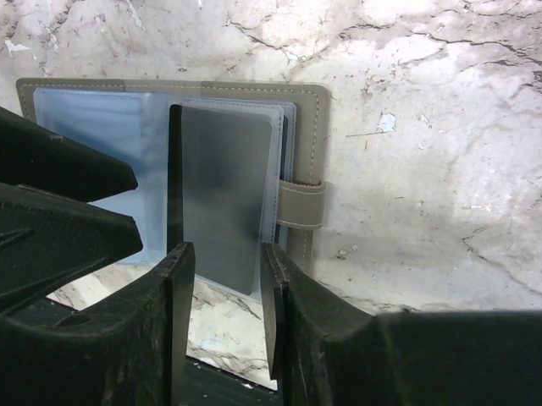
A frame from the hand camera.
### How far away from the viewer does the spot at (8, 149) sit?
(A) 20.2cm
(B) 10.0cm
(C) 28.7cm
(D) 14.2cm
(D)

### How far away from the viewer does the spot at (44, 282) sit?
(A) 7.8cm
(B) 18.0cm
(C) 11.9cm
(C)

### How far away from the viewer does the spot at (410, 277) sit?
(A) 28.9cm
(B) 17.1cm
(B)

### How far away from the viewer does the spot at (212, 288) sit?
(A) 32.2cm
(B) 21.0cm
(B)

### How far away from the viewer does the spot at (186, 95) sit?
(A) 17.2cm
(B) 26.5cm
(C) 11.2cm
(A)

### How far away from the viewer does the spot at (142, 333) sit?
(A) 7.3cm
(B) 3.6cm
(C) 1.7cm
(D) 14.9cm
(A)

